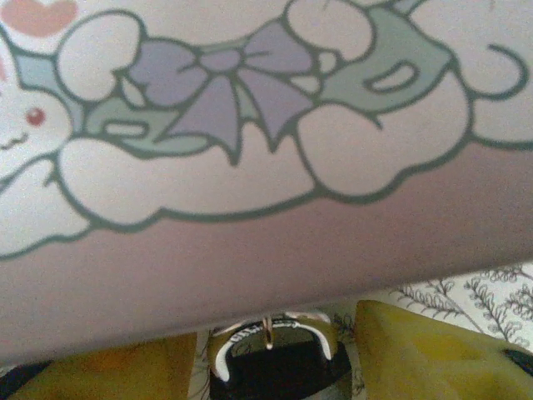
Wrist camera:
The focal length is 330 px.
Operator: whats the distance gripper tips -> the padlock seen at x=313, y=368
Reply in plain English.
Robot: The distance separating the padlock seen at x=313, y=368 from the fingertips is 1.7 cm.
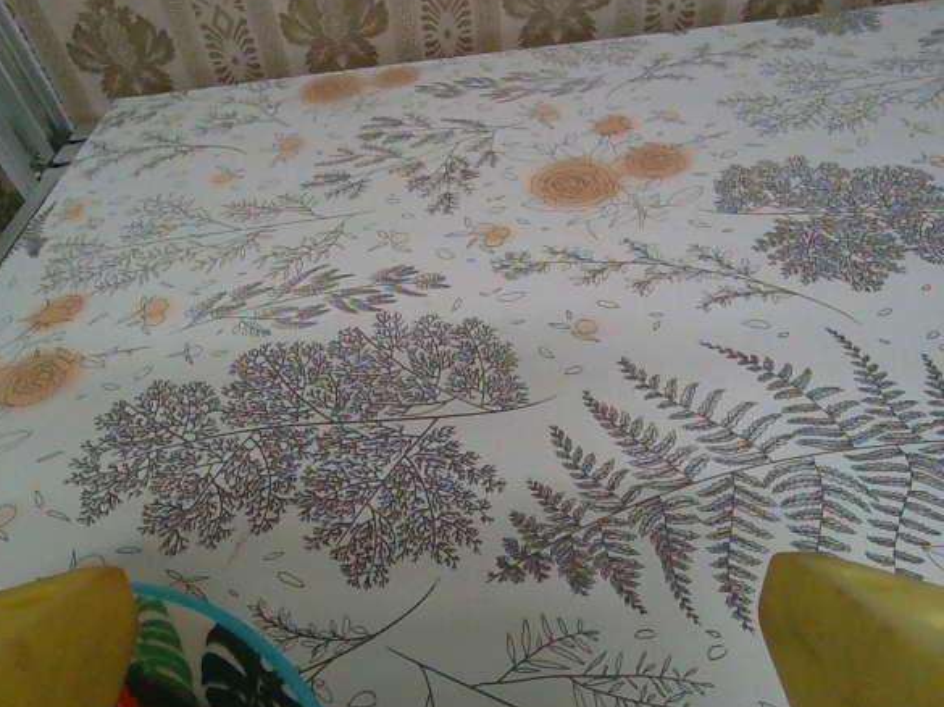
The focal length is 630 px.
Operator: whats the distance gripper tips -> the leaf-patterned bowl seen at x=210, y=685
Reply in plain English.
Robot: The distance separating the leaf-patterned bowl seen at x=210, y=685 from the fingertips is 5.8 cm.
